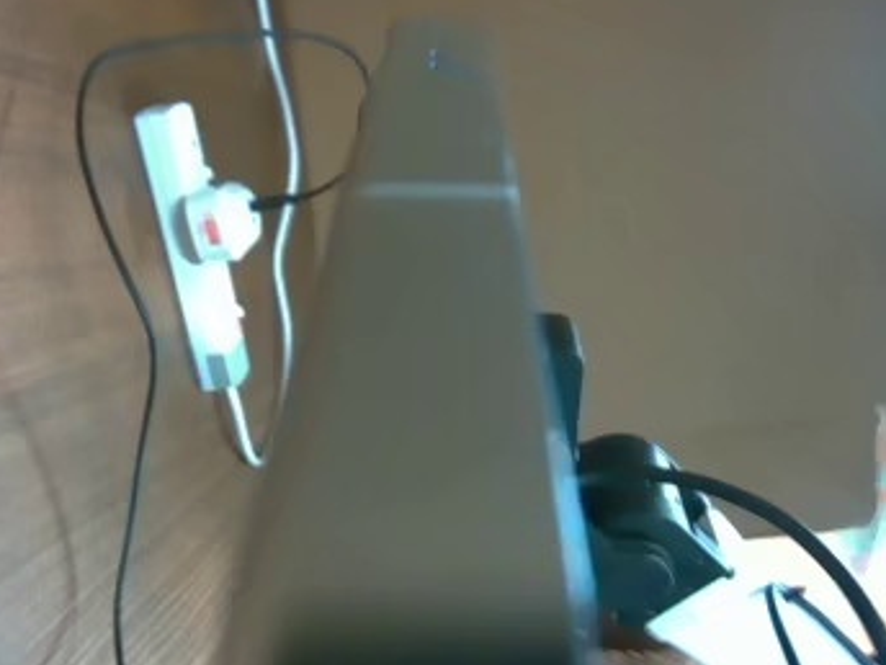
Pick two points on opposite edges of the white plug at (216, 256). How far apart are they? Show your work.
Real span ≈ 20.4 cm
Edges: (179, 103), (245, 376)
Span in the image = √((245 - 179)² + (376 - 103)²) = 281 px
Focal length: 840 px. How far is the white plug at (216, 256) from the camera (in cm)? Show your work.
Distance = focal length · real span / span in the image = 840 · 20.4 / 281 = 61.0 cm
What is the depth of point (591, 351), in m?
1.00
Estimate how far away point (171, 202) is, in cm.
56.5
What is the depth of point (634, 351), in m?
1.00
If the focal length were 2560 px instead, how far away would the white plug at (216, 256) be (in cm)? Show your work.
Distance = focal length · real span / span in the image = 2560 · 20.4 / 281 = 185.9 cm
